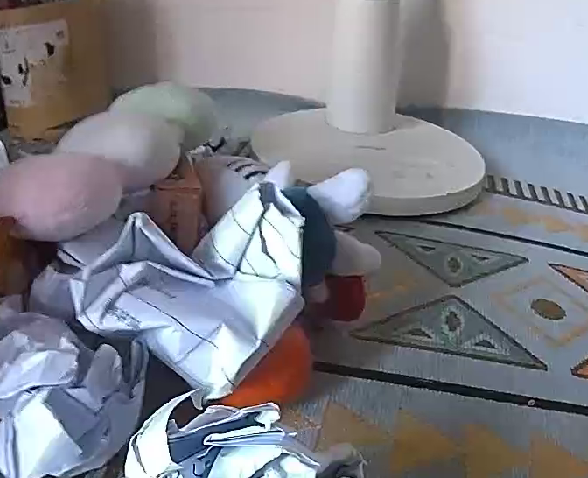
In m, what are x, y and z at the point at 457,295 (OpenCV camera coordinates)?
(0.079, 0.025, 0.251)

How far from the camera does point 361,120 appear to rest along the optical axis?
37.7cm

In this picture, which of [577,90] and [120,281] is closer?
[120,281]

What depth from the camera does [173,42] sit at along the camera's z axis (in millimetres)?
465

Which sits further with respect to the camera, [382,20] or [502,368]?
[382,20]

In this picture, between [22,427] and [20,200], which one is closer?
[22,427]

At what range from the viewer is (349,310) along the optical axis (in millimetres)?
215

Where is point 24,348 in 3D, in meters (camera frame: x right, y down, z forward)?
(-0.078, 0.030, 0.141)

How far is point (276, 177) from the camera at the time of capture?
0.202 m

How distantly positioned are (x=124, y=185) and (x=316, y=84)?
30.9 centimetres

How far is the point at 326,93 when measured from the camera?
46.1 centimetres

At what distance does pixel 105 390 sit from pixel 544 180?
351 millimetres

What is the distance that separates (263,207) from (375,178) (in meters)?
0.162

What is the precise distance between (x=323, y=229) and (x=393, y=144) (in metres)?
0.197

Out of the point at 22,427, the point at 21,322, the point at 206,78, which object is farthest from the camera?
the point at 206,78

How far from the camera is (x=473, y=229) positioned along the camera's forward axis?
307mm

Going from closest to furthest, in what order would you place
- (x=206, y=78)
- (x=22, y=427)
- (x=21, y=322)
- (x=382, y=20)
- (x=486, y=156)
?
(x=22, y=427) → (x=21, y=322) → (x=382, y=20) → (x=486, y=156) → (x=206, y=78)

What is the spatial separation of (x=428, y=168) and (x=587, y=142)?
0.181m

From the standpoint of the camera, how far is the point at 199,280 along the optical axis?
16.9 centimetres

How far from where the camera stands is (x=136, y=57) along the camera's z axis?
1.564ft

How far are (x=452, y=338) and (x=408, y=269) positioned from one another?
52 mm

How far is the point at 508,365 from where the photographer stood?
21.2cm

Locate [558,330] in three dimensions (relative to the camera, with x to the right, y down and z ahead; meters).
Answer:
(0.127, 0.038, 0.233)
